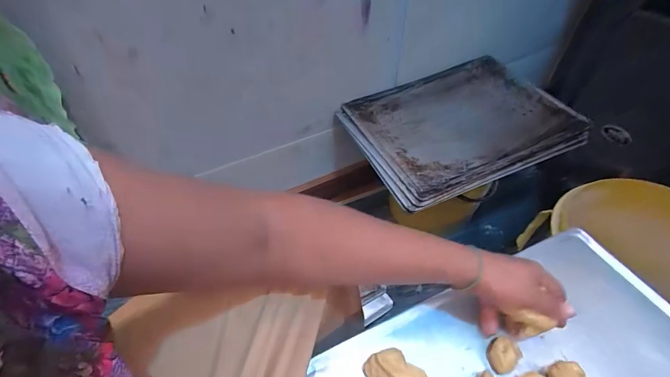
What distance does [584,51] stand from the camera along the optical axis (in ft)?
3.249

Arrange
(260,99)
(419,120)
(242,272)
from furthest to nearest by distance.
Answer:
(260,99), (419,120), (242,272)

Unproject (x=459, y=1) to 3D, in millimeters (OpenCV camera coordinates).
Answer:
(278, -418, 737)

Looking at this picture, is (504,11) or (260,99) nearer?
(504,11)

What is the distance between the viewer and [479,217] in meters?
0.910

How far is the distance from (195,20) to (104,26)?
0.239 meters

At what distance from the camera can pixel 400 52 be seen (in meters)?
0.840

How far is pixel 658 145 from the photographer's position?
29.65 inches

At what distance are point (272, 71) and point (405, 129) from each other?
42.0 cm

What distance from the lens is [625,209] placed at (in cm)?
59.3

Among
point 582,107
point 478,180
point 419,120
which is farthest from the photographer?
point 582,107

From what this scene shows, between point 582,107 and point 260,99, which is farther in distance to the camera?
point 260,99

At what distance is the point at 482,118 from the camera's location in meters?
0.723

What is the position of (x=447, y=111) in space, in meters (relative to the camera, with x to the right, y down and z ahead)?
(0.254, -0.175, 0.747)

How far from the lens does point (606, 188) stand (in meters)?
0.609

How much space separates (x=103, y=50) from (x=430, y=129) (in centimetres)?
79.3

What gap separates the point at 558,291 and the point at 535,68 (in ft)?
2.933

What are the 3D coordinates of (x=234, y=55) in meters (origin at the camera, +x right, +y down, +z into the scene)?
(-0.254, -0.338, 0.836)

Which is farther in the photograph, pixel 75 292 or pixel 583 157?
pixel 583 157

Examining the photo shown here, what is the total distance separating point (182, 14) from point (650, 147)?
1.051m

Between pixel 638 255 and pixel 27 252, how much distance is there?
0.800m

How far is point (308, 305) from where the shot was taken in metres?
0.374

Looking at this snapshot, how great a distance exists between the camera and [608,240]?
0.605 m
